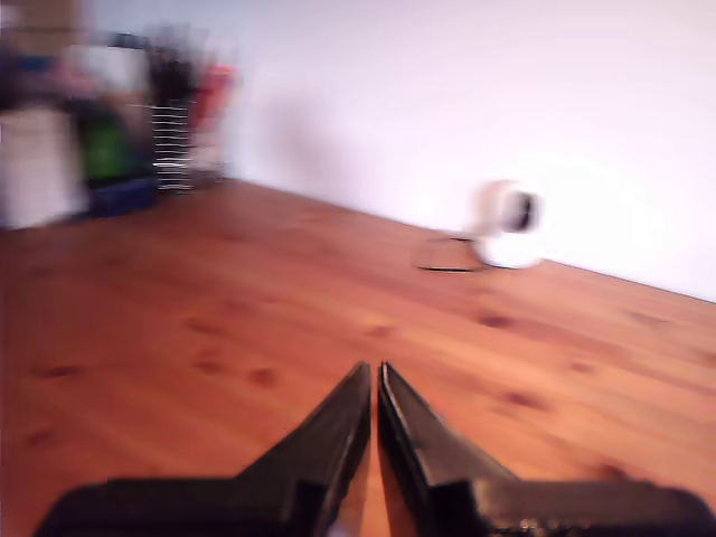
For this image, is the camera closer to the point at (263, 140) or not, when compared with the point at (472, 35)? True or false?
=> false
For this image, is the camera closer to the point at (425, 162) or not, when compared with the point at (295, 267)? True or false?
=> false
For this image, is the camera closer to the point at (684, 463) or not, when compared with the point at (247, 79)? True or false?
=> true
So how far away from us is the point at (73, 237) in this picture? [cm] Spell it out.
=> seventy-four centimetres
In three-dimensional space, how far apart are the point at (263, 140) and the point at (247, 79)? [cm] Spell it out.
=> eleven centimetres
